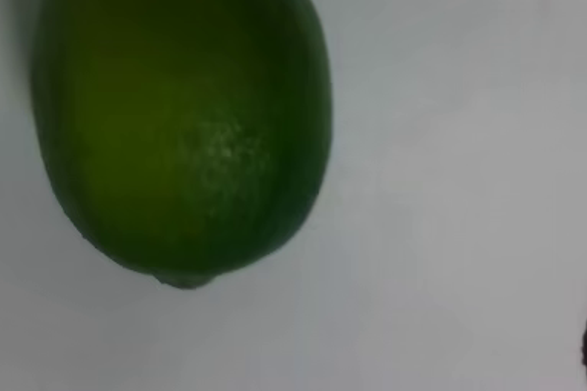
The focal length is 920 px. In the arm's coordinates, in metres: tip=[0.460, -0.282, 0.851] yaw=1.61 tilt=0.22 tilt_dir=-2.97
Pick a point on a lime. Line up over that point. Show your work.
Lime: at (183, 82)
Where the gripper would land: (224, 188)
Error right in the image ≈ -0.008 m
Error up in the image ≈ 0.018 m
Image right, in the arm's axes = (cos(yaw), sin(yaw)) = (cos(1.61), sin(1.61)) = (-0.039, 0.999)
Image up, in the arm's axes = (-sin(yaw), cos(yaw)) = (-0.999, -0.039)
Move = error right × image right + error up × image up = -0.008 × (-0.039, 0.999) + 0.018 × (-0.999, -0.039) = (-0.018, -0.009) m
New position = tip + move = (0.460, -0.282) + (-0.018, -0.009) = (0.442, -0.291) m
Length of the move = √((-0.018)² + (-0.009)²) = 0.02012 m
Lined up to begin with (within 0.02 m)? 0.02012 ≥ 0.02, so no
